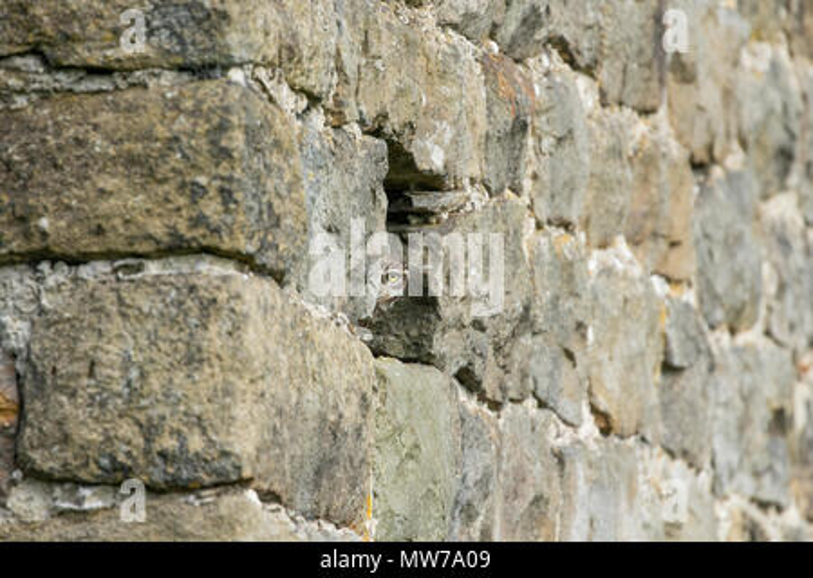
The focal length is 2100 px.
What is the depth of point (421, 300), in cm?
262.4
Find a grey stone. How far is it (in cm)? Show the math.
Location: (196, 385)
Edges: (33, 353), (365, 425)
Size in the image = √((365 - 33)² + (425 - 353)²) = 340 px
Actual size ≈ 33.3 cm
Distance = focal length × actual size / size in the image = 2100 × 33.3 / 340 = 205.7 cm
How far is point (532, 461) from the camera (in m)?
3.02
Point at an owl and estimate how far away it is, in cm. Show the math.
Location: (387, 282)
Edges: (380, 307), (392, 259)
Size in the image = √((392 - 380)² + (307 - 259)²) = 49 px
Actual size ≈ 6.2 cm
Distance = focal length × actual size / size in the image = 2100 × 6.2 / 49 = 265.7 cm
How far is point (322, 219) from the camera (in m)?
2.29
